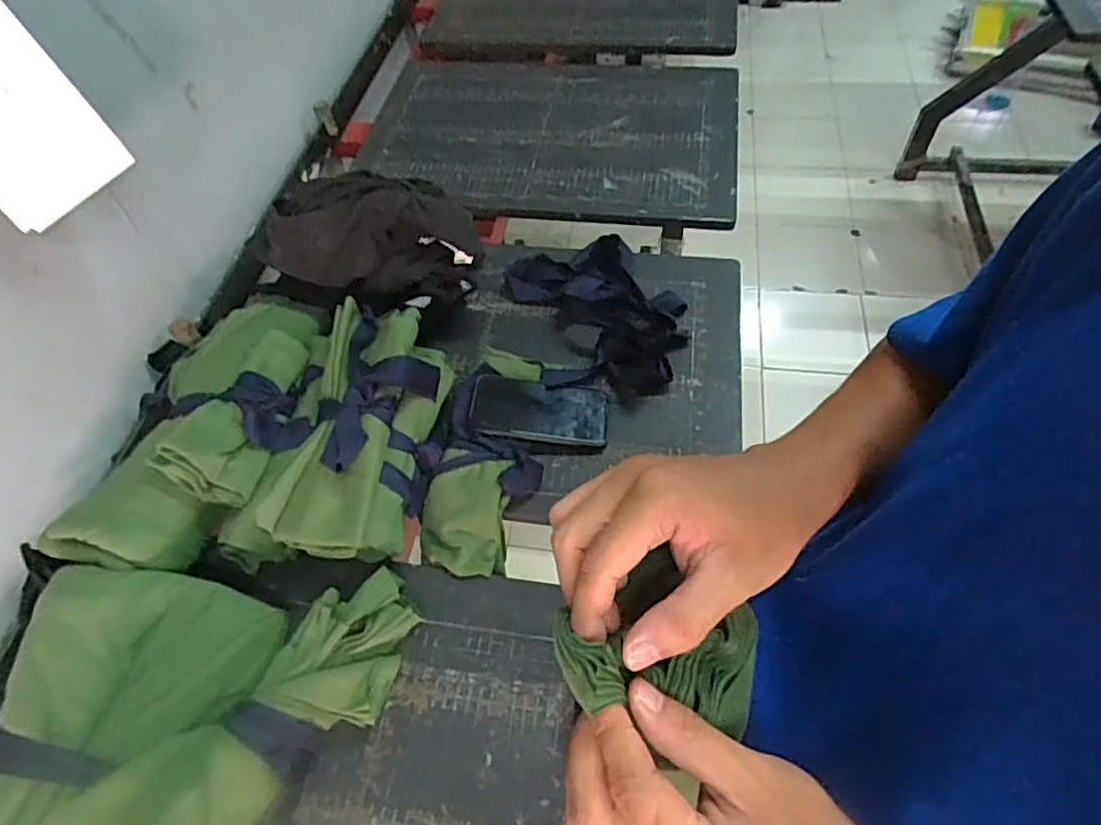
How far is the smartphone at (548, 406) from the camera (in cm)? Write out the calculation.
Edges: (471, 404), (608, 418)
Real size across the line of sight ≈ 15.2 cm
Size in pixels = sqrt((608 - 471)^2 + (418 - 404)^2) = 138 px
Focal length ≈ 640 px
Distance from the camera = focal length * real size / size in pixels = 640 * 15.2 / 138 = 70.5 cm
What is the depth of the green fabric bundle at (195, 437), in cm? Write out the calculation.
Edges: (317, 314), (92, 565)
Real size across the line of sight ≈ 34.1 cm
Size in pixels = sqrt((317 - 92)^2 + (565 - 314)^2) = 337 px
Distance from the camera = focal length * real size / size in pixels = 640 * 34.1 / 337 = 64.8 cm
